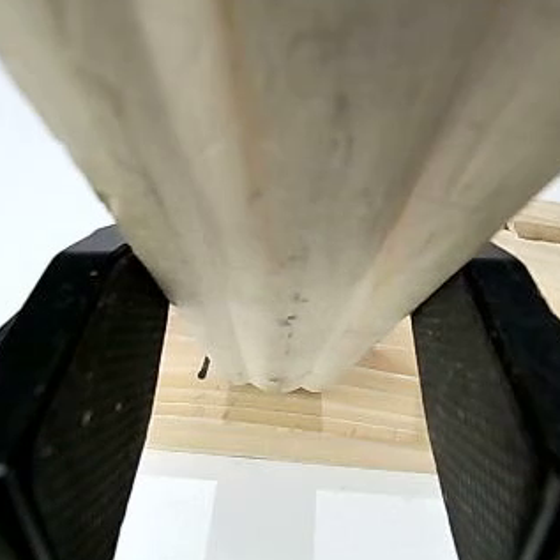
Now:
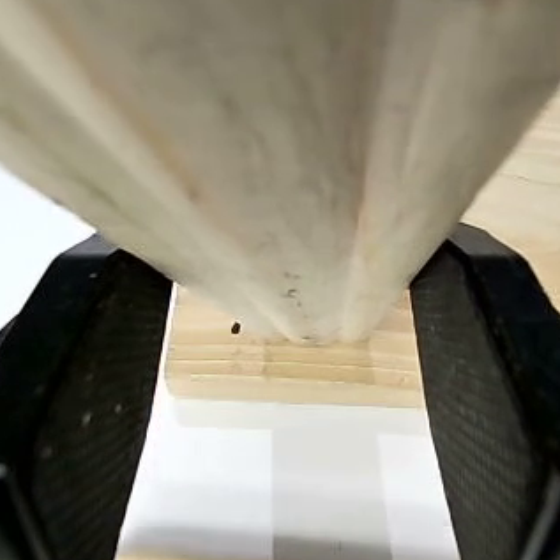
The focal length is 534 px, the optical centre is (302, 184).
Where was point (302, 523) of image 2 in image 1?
out of view
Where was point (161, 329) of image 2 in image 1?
on the gripper
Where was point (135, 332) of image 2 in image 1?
on the gripper
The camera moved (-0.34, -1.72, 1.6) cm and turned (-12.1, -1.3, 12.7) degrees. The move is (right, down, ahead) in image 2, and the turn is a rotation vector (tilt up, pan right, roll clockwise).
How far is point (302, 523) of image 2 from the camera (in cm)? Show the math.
Match in image 1: out of view, so can't triangulate
Depth: about 18.0 cm
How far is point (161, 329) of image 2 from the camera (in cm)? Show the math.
Match in image 1: it moves with the camera, so can't triangulate
Depth: about 8.4 cm
